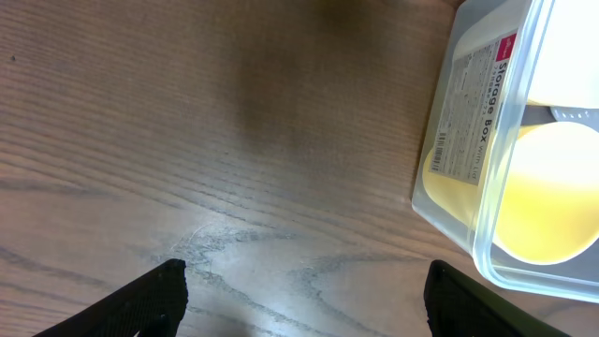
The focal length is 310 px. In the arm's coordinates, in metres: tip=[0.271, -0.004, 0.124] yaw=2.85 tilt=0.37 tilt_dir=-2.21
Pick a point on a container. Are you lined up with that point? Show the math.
Container: pixel (518, 110)
Spot straight below the gripper: (282, 196)
Gap right in the image ≈ 0.105 m
Gap up in the image ≈ 0.058 m
Image right, in the arm's axes = (cos(yaw), sin(yaw)) = (cos(2.85), sin(2.85)) = (-0.958, 0.287)
Image up, in the arm's axes = (-sin(yaw), cos(yaw)) = (-0.287, -0.958)
Move = gap right × image right + gap up × image up = 0.105 × (-0.958, 0.287) + 0.058 × (-0.287, -0.958) = (-0.117, -0.025) m
Goal = tip + move = (0.271, -0.004) + (-0.117, -0.025) = (0.154, -0.029) m
Distance to move = √((-0.117)² + (-0.025)²) = 0.120 m
Lined up (within 0.02 m)? 0.120 ≥ 0.02, so no
